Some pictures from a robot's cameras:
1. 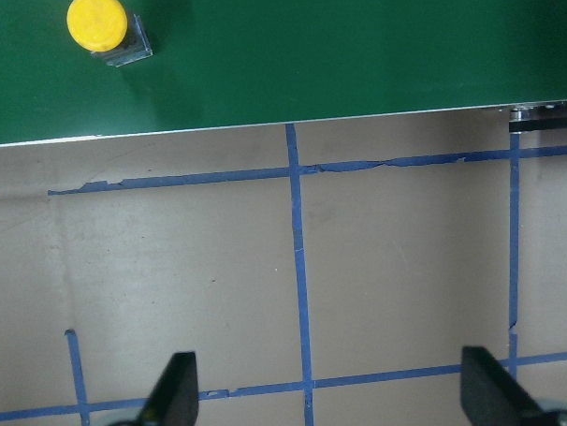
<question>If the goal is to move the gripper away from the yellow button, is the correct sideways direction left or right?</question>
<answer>right</answer>
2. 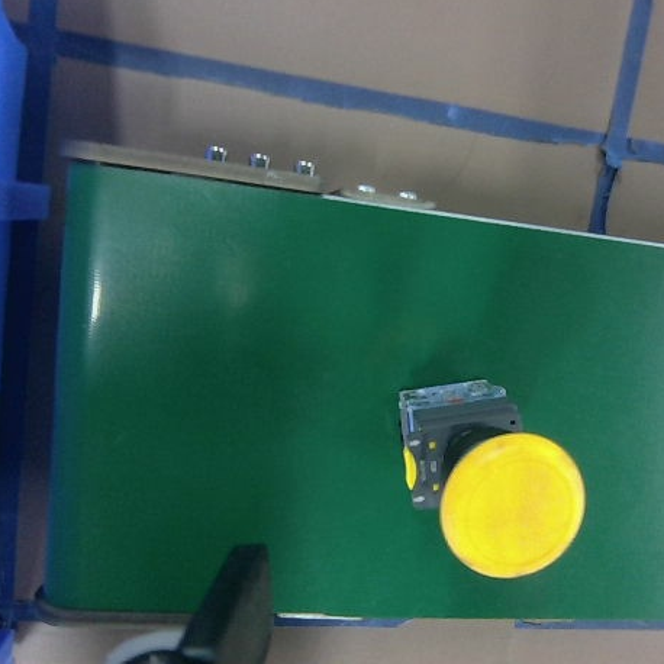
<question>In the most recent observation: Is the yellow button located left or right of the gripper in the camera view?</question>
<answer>right</answer>
